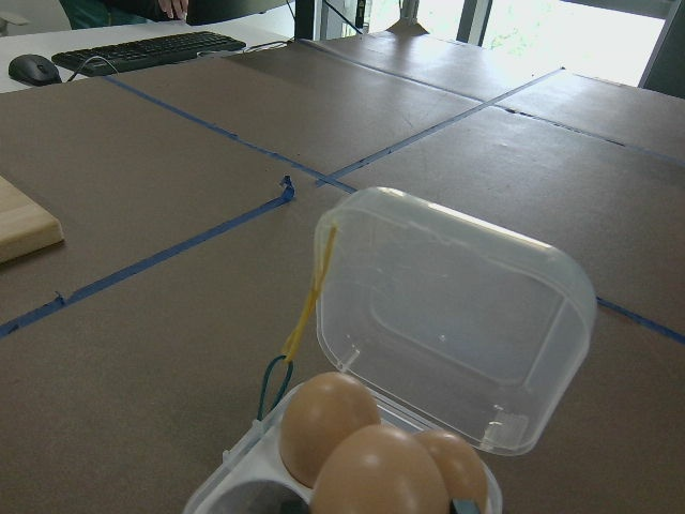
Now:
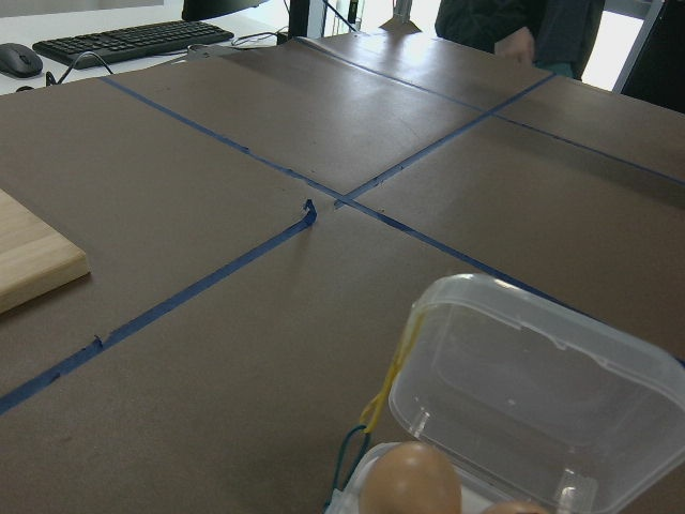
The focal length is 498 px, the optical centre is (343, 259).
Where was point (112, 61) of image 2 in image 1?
[127, 69]
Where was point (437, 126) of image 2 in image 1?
[432, 115]
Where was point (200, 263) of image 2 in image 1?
[172, 233]
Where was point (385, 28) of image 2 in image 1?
[392, 30]
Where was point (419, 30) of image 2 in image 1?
[425, 32]
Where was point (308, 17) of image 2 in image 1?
[314, 22]
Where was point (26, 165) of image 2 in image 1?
[19, 150]
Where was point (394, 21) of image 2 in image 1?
[400, 24]
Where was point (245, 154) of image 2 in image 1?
[233, 140]
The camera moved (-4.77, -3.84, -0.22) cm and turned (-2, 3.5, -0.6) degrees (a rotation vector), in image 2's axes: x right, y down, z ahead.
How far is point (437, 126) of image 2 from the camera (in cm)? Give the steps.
Same point in image 1: (432, 115)
Lens distortion: small
Without the rotation = (432, 115) rotated by (2, -3.5, 0.6) degrees = (403, 98)
Shift in x = 403 - 437 = -34 px
Pixels from centre = 403 - 343 = 60 px
Depth = (focal length * move right - pixels from centre * move ahead) / shift = (498 * (-4.77) - 60 * (-0.22)) / (-34) = (-2375.46 - (-13.2)) / (-34) = -2362.26 / (-34) = 69.5 cm
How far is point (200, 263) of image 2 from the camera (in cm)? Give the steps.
Same point in image 1: (172, 233)
Lens distortion: small
Without the rotation = (172, 233) rotated by (2, -3.5, 0.6) degrees = (137, 213)
Shift in x = 137 - 200 = -63 px
Pixels from centre = 137 - 343 = -206 px
Depth = (focal length * move right - pixels from centre * move ahead) / shift = (498 * (-4.77) - (-206) * (-0.22)) / (-63) = (-2375.46 - 45.32) / (-63) = -2420.78 / (-63) = 38.4 cm
